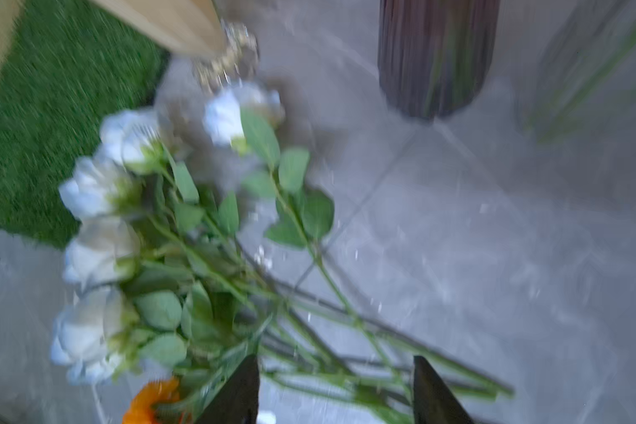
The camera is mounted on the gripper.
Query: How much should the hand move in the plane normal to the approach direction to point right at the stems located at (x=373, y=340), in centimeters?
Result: Shift 4 centimeters to the right and 14 centimeters down.
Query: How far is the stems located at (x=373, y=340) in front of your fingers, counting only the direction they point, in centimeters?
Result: Close to 13 centimeters.
